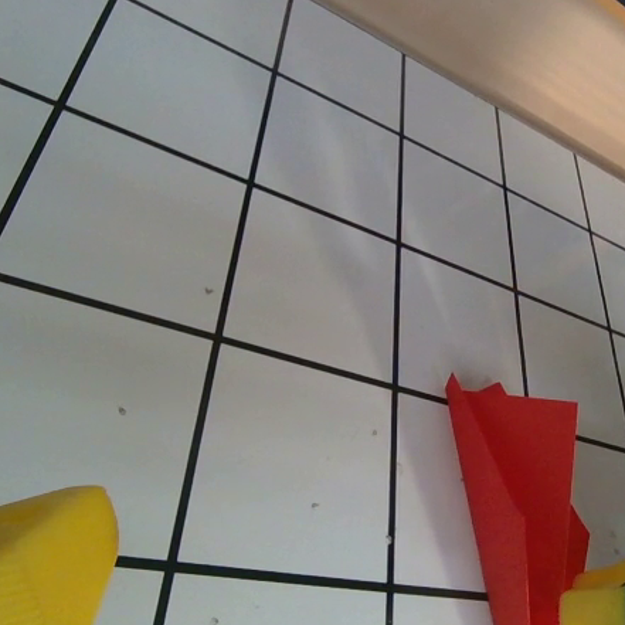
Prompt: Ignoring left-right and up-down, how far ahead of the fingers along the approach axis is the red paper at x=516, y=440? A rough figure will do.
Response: 6 in

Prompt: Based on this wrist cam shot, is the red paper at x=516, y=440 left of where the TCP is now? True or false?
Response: False

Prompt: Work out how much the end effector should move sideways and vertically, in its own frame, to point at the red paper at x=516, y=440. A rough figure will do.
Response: 3 in right / 5 in down

